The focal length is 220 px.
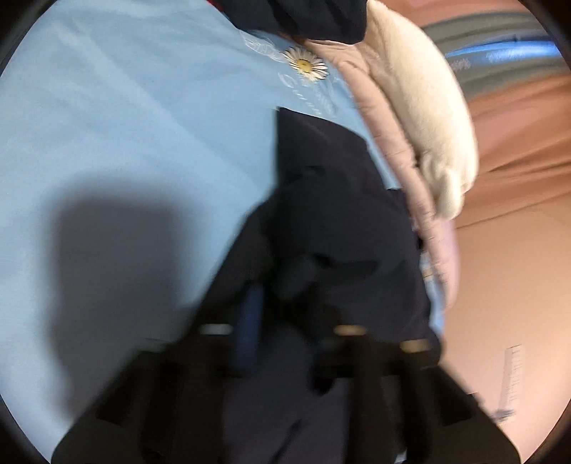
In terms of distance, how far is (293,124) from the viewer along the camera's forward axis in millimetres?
171

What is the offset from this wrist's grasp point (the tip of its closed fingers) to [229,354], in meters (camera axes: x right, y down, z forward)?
(-0.020, 0.010, -0.060)

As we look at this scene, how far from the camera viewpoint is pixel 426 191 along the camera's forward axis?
42.6 cm

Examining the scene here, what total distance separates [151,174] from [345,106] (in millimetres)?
309

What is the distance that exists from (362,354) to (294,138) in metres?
0.158

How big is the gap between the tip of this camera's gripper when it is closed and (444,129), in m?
0.425

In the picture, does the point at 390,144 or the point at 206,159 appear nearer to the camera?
the point at 206,159

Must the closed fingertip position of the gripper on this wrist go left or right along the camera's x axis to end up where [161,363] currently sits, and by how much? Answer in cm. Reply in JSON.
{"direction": "left", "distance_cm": 4.3}

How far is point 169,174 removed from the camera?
0.363 ft

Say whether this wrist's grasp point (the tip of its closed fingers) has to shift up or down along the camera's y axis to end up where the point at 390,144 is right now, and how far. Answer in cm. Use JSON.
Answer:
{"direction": "up", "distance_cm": 20.7}

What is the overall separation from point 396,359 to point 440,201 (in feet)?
1.648

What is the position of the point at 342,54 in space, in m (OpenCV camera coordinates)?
(0.091, -0.284, 0.248)

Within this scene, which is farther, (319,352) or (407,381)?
(319,352)

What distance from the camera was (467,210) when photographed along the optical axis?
937mm

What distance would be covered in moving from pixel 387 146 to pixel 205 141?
1.168ft

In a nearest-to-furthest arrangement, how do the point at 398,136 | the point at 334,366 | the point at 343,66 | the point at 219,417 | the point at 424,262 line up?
1. the point at 219,417
2. the point at 334,366
3. the point at 343,66
4. the point at 398,136
5. the point at 424,262

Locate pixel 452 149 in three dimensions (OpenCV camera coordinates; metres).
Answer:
(0.351, -0.178, 0.332)

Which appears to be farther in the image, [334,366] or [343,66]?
[343,66]

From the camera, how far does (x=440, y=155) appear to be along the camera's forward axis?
0.351 m

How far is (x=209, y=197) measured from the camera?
12.9cm

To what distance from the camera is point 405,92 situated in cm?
27.2

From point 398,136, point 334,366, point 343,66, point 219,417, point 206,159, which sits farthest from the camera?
point 398,136

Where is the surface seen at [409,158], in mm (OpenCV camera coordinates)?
(258, -158, 382)

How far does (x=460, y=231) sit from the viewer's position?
3.429 feet

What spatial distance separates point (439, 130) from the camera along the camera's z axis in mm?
306

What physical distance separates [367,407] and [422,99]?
42.3 centimetres

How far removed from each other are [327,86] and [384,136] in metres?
0.152
